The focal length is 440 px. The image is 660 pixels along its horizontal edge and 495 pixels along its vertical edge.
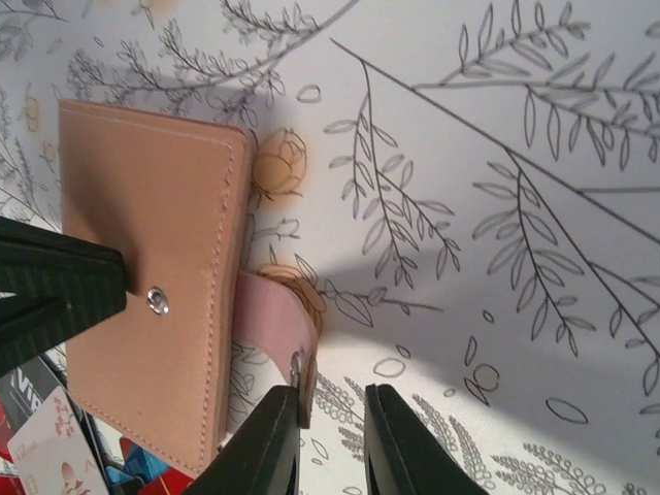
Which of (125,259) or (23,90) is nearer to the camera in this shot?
(125,259)

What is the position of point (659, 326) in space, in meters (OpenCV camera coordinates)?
(0.059, 0.014, 0.079)

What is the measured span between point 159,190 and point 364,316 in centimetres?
6.6

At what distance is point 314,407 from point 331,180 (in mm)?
64

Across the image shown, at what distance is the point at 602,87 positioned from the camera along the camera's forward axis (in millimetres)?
79

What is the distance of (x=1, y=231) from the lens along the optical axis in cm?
11.5

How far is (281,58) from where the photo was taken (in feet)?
0.371

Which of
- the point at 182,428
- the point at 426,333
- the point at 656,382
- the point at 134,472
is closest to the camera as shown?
the point at 656,382

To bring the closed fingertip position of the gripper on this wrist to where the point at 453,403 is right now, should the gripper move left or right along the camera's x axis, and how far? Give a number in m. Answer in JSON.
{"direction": "right", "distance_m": 0.027}

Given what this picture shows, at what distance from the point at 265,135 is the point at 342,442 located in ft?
0.284

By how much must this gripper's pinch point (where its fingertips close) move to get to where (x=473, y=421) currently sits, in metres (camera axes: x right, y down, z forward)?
(0.031, 0.005, 0.005)

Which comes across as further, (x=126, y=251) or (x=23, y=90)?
(x=23, y=90)

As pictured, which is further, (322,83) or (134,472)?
(134,472)

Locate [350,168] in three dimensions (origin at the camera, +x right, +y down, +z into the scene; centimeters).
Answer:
(0.5, -1.9, 10.7)

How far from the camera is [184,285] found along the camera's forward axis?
12.2 centimetres

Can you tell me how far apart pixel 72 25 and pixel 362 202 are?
13.1 centimetres

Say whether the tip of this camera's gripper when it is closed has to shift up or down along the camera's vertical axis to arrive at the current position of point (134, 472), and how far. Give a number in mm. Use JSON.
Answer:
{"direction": "down", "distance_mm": 57}

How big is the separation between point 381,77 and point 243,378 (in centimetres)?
9.5

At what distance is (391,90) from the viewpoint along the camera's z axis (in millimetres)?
99

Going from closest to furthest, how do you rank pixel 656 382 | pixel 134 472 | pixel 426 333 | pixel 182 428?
pixel 656 382
pixel 426 333
pixel 182 428
pixel 134 472

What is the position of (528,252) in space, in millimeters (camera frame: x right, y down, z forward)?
(40, 1, 89)

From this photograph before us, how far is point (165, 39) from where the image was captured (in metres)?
0.134

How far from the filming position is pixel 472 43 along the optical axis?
3.49 inches

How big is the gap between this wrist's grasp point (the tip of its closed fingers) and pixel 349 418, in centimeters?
2.6

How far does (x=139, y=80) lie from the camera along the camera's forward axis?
0.142 metres

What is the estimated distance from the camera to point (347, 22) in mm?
102

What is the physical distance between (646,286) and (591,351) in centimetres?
1.6
